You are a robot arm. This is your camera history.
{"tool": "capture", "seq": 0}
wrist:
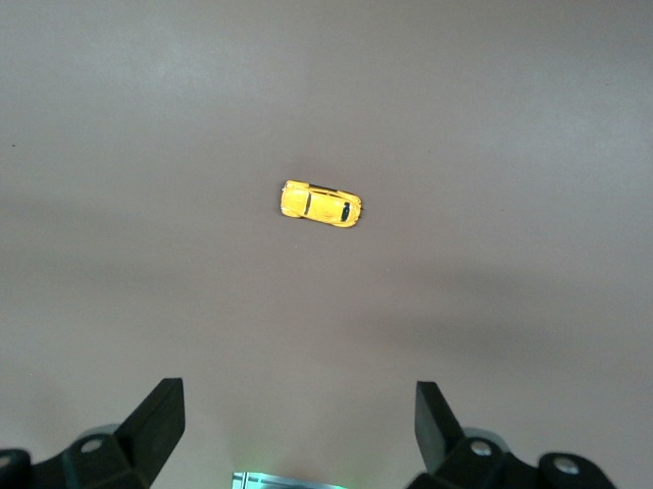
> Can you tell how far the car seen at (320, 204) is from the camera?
approximately 0.506 m
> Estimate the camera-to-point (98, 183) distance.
approximately 0.543 m
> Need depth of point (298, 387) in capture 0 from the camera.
approximately 0.606 m
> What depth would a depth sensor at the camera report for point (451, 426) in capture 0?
approximately 0.116 m
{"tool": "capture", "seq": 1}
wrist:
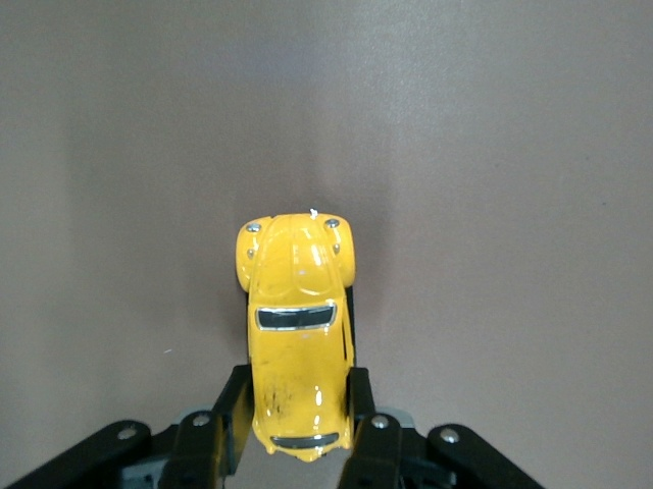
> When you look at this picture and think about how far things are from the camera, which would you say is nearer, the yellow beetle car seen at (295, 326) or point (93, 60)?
the yellow beetle car seen at (295, 326)
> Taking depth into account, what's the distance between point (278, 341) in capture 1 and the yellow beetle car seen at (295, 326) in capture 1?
approximately 0.008 m
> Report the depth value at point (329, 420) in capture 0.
approximately 0.618 m
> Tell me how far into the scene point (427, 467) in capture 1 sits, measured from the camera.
approximately 0.104 m
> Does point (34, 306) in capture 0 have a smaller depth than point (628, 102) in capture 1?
no
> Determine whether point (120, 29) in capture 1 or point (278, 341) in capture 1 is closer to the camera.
point (278, 341) in capture 1
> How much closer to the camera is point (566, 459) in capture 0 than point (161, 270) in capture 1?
0.079 m
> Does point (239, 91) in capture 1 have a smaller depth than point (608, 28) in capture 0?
yes
